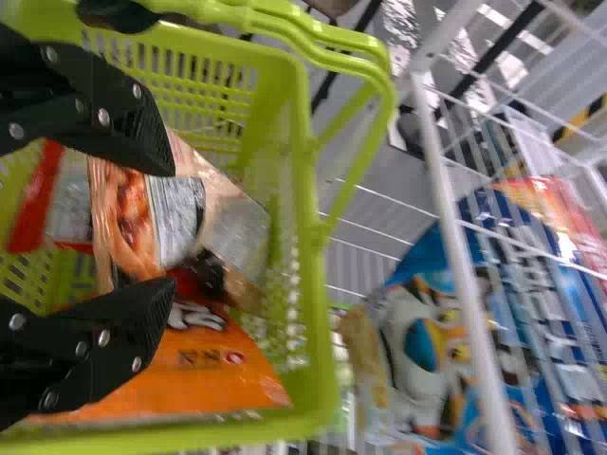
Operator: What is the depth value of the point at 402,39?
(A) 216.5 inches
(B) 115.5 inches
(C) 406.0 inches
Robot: (B) 115.5 inches
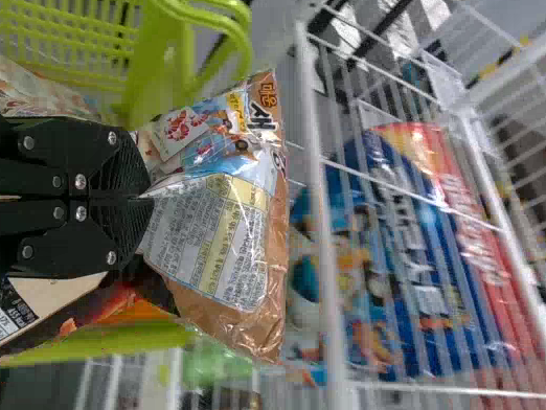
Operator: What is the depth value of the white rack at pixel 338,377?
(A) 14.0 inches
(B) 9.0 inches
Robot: (B) 9.0 inches
